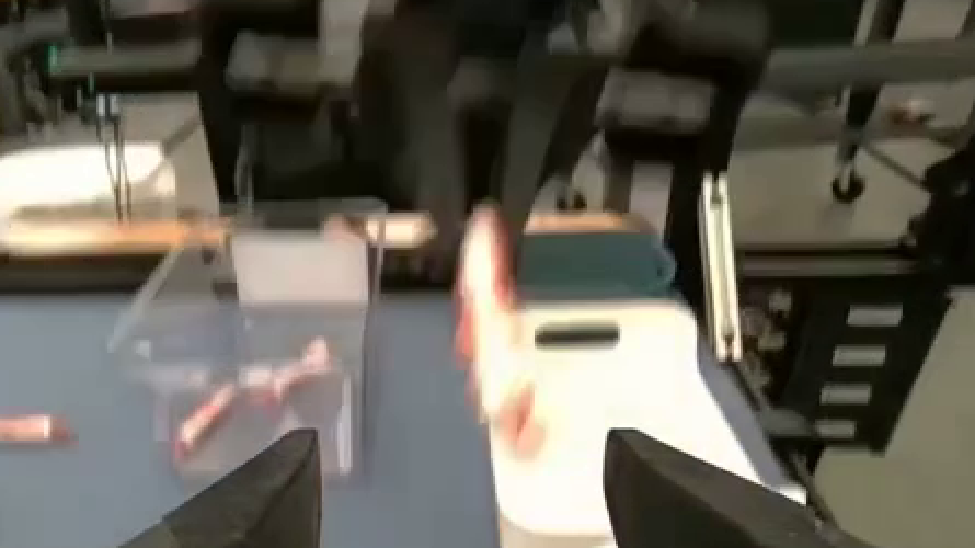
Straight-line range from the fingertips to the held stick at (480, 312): 3.5 inches.
